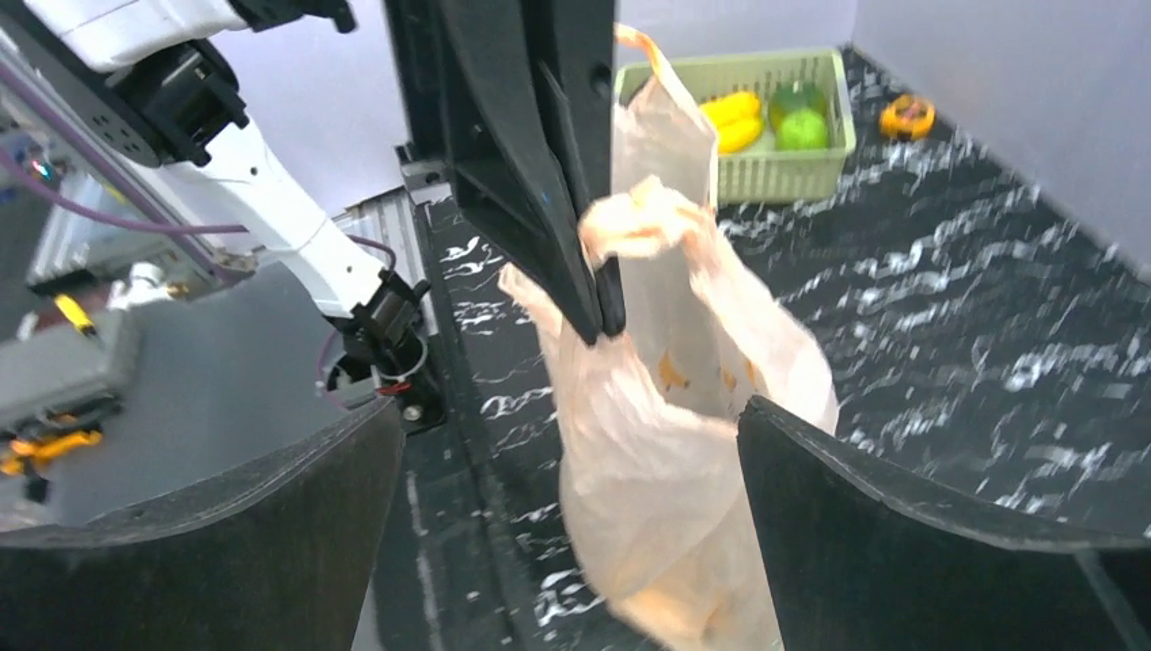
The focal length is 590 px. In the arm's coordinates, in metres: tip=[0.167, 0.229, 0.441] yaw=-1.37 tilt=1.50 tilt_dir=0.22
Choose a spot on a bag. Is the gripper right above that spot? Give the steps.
Bag: at (625, 461)
Where the gripper would land: (666, 650)
Error right in the image ~ 0.004 m
Error up in the image ~ 0.029 m
Image right, in the arm's axes = (cos(yaw), sin(yaw)) = (cos(-1.37), sin(-1.37)) = (0.199, -0.980)
Image up, in the arm's axes = (-sin(yaw), cos(yaw)) = (0.980, 0.199)
Move = error right * image right + error up * image up = 0.004 * (0.199, -0.980) + 0.029 * (0.980, 0.199) = (0.029, 0.002) m
Target = tip + move = (0.167, 0.229) + (0.029, 0.002) = (0.196, 0.231) m
Length of the move = sqrt(0.029**2 + 0.002**2) = 0.029 m
Lined up (within 0.02 m)? 0.029 >= 0.02, so no
